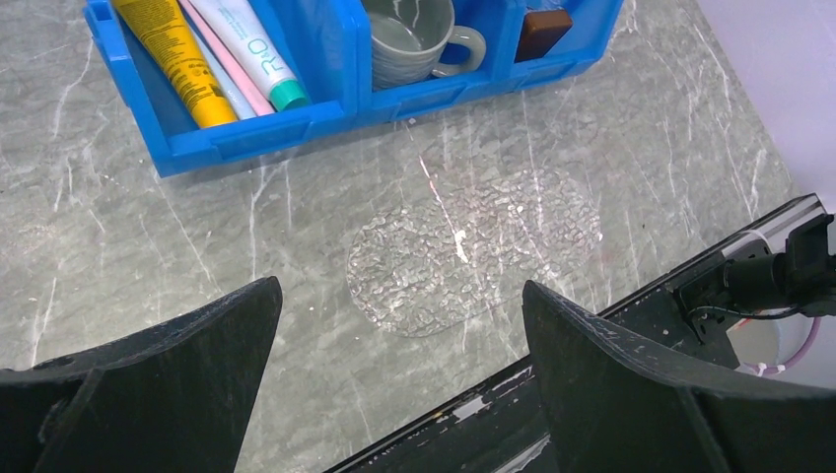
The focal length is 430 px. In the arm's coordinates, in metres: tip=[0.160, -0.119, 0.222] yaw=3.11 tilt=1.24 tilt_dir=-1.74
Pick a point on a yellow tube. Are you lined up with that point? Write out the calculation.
Yellow tube: at (155, 20)
Spot straight below the gripper: (309, 339)
Offset right in the picture ≈ -0.150 m
Offset up in the picture ≈ 0.240 m
Picture right, in the arm's axes = (cos(yaw), sin(yaw)) = (cos(3.11), sin(3.11)) = (-1.000, 0.032)
Picture up, in the arm's axes = (-sin(yaw), cos(yaw)) = (-0.032, -1.000)
Move = offset right * picture right + offset up * picture up = -0.150 * (-1.000, 0.032) + 0.240 * (-0.032, -1.000) = (0.142, -0.245) m
Goal = tip + move = (0.160, -0.119) + (0.142, -0.245) = (0.302, -0.364) m
Distance to move = sqrt(0.142^2 + (-0.245)^2) = 0.283 m
Lined up (within 0.02 m)? 0.283 >= 0.02, so no
